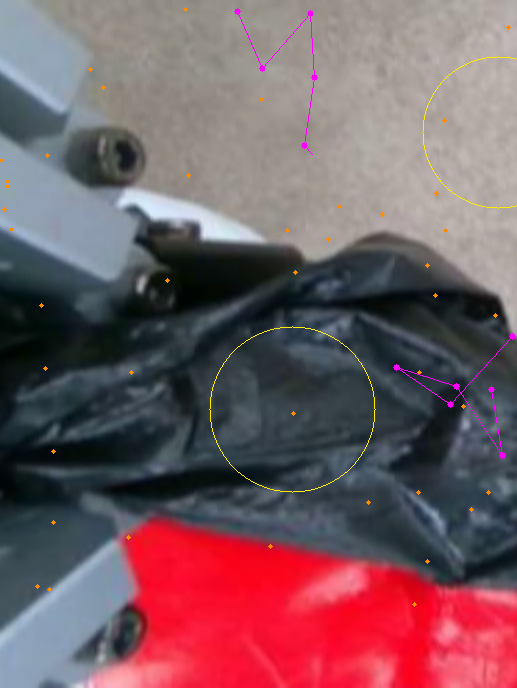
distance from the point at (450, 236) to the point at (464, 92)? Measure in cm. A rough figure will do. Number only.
12

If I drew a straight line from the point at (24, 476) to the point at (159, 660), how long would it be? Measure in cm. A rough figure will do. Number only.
6

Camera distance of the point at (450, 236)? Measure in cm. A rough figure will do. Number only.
55

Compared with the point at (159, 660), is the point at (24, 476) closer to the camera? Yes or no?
yes

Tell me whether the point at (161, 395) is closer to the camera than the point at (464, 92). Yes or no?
yes

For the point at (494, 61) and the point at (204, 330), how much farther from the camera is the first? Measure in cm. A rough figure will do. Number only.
40

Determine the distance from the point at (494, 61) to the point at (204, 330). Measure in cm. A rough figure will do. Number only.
47

